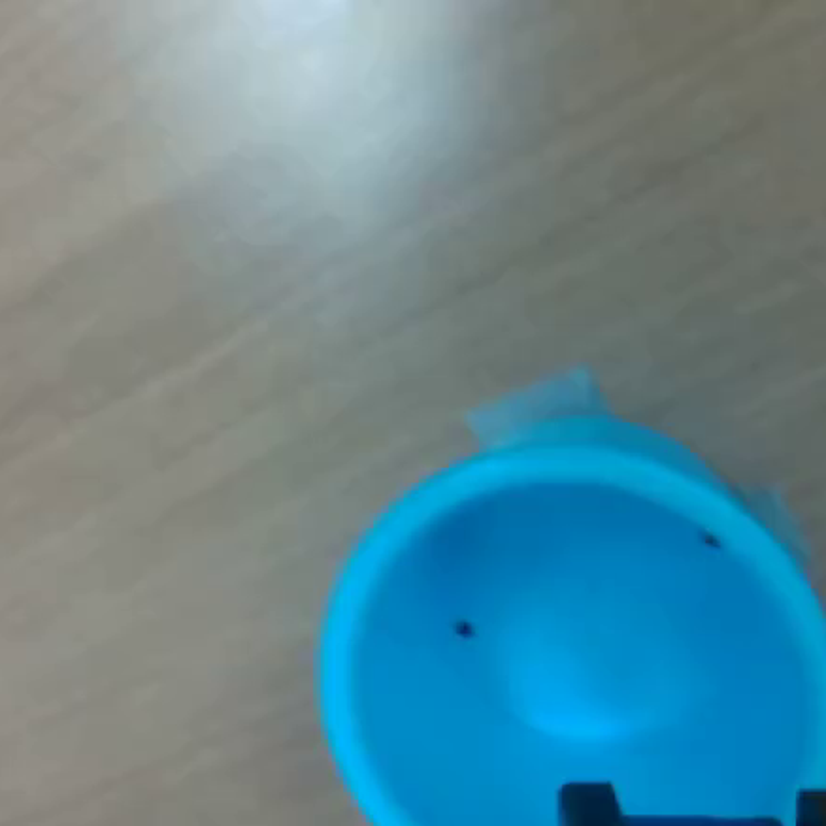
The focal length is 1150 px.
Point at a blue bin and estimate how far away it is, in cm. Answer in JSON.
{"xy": [574, 611], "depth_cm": 29.0}
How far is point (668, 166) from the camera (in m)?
0.267
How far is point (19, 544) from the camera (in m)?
0.315
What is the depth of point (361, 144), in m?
0.276
